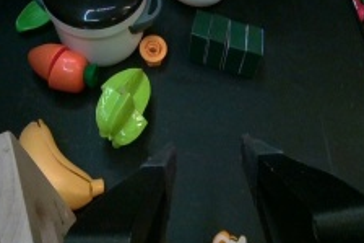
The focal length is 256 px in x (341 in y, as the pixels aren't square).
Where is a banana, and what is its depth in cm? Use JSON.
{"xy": [58, 170], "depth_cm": 23.9}
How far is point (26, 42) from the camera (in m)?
0.329
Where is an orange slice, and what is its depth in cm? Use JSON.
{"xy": [154, 51], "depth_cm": 34.0}
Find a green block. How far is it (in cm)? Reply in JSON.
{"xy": [228, 42], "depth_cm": 32.2}
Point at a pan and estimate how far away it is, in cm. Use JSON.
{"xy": [93, 2], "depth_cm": 27.5}
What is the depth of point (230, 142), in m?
0.311
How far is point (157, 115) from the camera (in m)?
0.312
